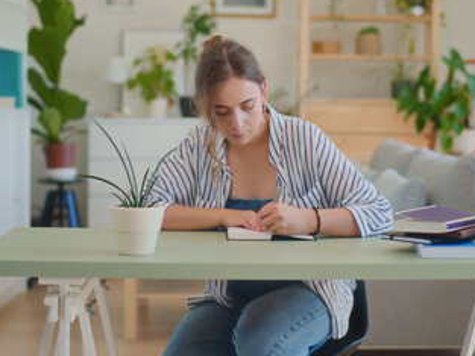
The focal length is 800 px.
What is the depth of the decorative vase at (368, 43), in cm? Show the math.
Edges: (355, 44), (381, 45)
True size ≈ 18.6 cm
Size in pixels = sqrt((381 - 355)^2 + (45 - 44)^2) = 26 px
Depth = focal length * true size / size in pixels = 800 * 18.6 / 26 = 572.3 cm
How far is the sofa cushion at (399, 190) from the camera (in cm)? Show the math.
Edges: (377, 189), (424, 189)
True size ≈ 18.8 cm
Size in pixels = 424 - 377 = 47 px
Depth = focal length * true size / size in pixels = 800 * 18.8 / 47 = 320.0 cm
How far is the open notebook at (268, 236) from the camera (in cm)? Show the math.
Edges: (225, 235), (312, 236)
True size ≈ 20.1 cm
Size in pixels = sqrt((312 - 225)^2 + (236 - 235)^2) = 87 px
Depth = focal length * true size / size in pixels = 800 * 20.1 / 87 = 184.8 cm
